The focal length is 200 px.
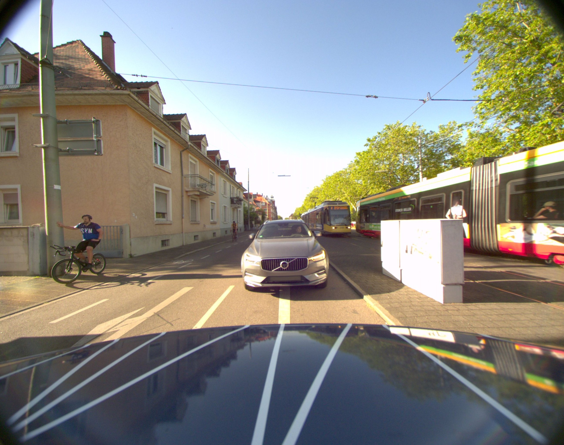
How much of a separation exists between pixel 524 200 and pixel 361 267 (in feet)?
16.1

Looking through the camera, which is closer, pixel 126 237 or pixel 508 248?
pixel 508 248

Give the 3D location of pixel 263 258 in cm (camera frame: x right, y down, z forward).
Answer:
(-39, 68, 403)

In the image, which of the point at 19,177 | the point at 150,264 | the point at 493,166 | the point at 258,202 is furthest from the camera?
the point at 258,202

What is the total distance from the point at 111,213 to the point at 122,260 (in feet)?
7.45

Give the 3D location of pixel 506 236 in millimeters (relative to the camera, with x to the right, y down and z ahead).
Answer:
(6821, 368, 6059)

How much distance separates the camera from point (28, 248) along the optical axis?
5774 mm

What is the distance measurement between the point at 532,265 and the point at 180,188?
681 inches

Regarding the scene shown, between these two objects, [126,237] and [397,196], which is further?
[397,196]

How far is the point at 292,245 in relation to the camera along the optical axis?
4784 millimetres

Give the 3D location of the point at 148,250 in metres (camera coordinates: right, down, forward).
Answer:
(-7.09, 1.35, 10.41)

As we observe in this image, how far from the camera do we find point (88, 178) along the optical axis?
30.1 ft

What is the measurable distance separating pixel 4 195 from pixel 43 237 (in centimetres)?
724

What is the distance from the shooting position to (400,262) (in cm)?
438

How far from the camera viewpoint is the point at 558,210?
648 cm

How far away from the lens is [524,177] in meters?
5.65

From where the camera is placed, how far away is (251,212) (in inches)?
1567

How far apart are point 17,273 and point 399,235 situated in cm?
1052

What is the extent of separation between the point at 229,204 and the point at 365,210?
55.2 feet

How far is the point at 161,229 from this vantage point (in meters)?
11.7

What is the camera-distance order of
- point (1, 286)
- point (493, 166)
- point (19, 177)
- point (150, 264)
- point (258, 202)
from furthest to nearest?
point (258, 202)
point (19, 177)
point (150, 264)
point (493, 166)
point (1, 286)

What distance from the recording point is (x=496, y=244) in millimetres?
6329

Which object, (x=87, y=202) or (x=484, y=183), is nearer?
(x=484, y=183)
